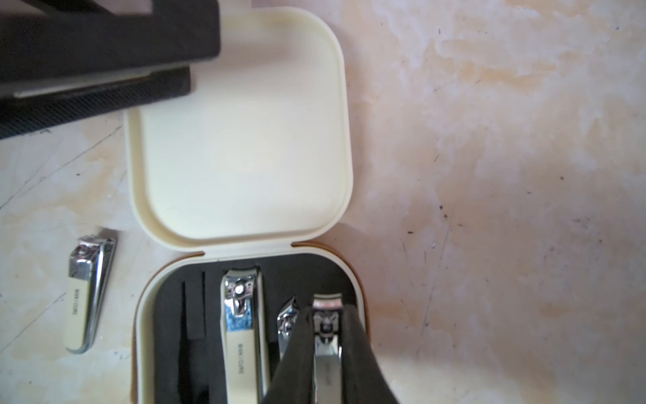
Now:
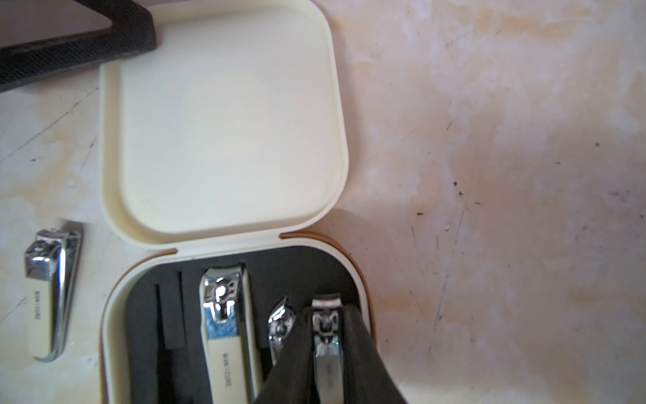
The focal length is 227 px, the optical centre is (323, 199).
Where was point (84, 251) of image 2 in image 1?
[117, 256]
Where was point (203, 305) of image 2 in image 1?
[223, 301]
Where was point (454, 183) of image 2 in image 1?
[440, 207]
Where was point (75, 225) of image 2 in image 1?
[110, 232]
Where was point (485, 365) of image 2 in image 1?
[465, 368]
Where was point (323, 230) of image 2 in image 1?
[328, 242]
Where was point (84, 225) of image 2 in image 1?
[118, 233]
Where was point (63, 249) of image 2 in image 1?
[101, 253]
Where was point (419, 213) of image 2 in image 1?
[409, 232]
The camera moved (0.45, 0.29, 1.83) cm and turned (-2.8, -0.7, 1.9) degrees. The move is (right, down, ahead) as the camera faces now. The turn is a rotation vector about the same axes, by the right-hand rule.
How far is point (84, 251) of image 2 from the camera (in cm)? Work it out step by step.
Same point in image 1: (117, 256)
Lens distortion: small
Corrected for the turn = (117, 256) rotated by (2.8, 0.7, -1.9) degrees = (126, 250)
Parallax in x = 126 - 84 = 42 px
Pixels from centre = 126 - 323 = -197 px
Depth = (focal length * move right - pixels from centre * move ahead) / parallax = (227 * 0.45 - (-197) * 1.83) / 42 = (102.15 - (-360.51)) / 42 = 462.66 / 42 = 11.0 cm
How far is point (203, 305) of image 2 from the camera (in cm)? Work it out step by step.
Same point in image 1: (223, 301)
Lens distortion: small, but non-square pixels can throw off triangulation
Depth by eye: about 9.5 cm
